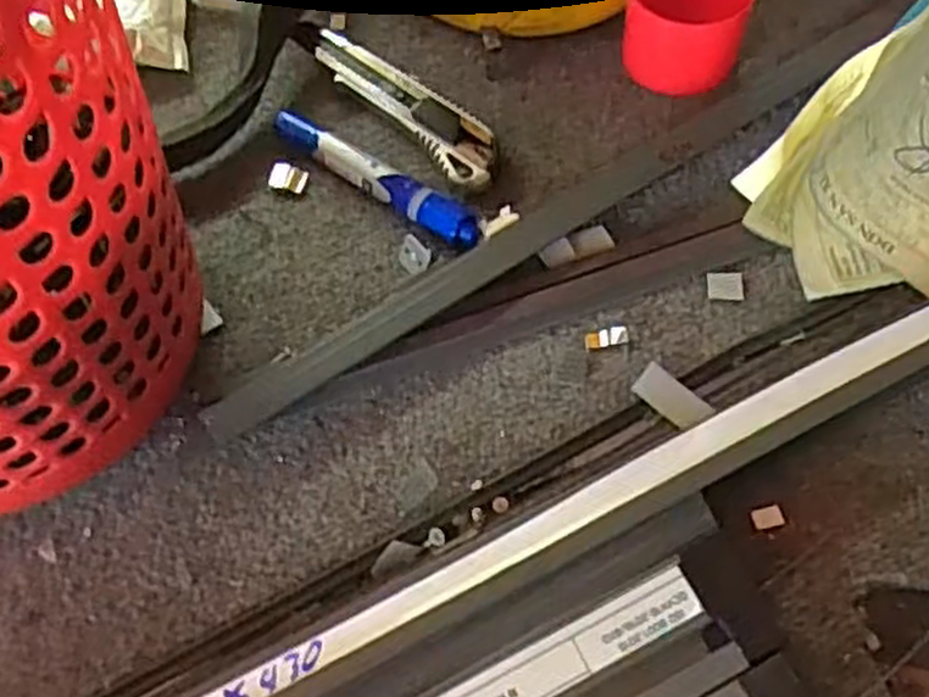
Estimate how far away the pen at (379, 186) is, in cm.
47.5
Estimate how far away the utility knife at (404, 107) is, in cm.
49.9
